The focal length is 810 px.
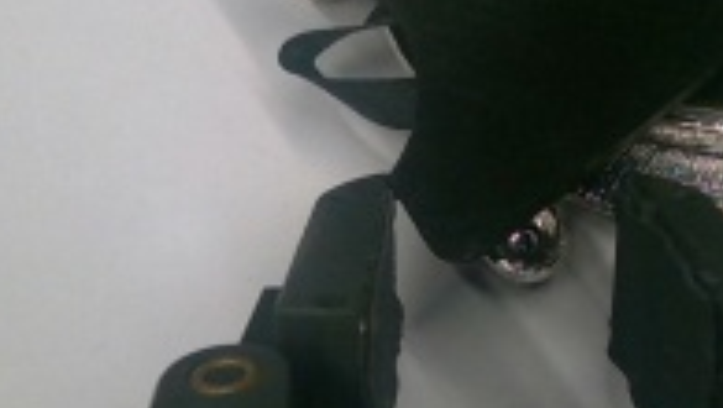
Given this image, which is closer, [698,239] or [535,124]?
[698,239]

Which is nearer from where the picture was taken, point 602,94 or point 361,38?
point 602,94

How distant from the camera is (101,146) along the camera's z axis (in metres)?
0.133

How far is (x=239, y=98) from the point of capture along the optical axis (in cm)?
13.2

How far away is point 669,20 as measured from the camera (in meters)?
0.106

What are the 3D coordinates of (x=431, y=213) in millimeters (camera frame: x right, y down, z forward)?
(9, 1, 98)

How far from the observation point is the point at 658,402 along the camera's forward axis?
3.05 inches

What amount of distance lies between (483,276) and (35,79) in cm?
8.2

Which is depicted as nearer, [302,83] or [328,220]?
[328,220]

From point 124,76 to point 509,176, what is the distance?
0.226 feet

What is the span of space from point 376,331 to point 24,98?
9.1cm

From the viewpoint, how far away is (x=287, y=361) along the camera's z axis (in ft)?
0.229

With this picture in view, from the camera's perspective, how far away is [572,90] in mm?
106

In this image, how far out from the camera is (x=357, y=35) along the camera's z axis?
13.1 centimetres

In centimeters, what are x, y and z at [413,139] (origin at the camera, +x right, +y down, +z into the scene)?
(0.7, -0.8, 10.1)

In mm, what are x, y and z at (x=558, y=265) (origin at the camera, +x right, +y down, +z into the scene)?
(28, 9, 113)

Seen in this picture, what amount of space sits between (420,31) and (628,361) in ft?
0.174

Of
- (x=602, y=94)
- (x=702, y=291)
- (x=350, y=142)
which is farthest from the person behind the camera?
(x=350, y=142)

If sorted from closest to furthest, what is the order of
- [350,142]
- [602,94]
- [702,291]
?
[702,291] < [602,94] < [350,142]

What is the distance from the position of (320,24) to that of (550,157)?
1.95 inches

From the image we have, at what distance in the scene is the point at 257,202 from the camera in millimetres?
125

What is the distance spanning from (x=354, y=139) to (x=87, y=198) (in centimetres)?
4.3

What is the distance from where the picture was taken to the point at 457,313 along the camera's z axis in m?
0.113
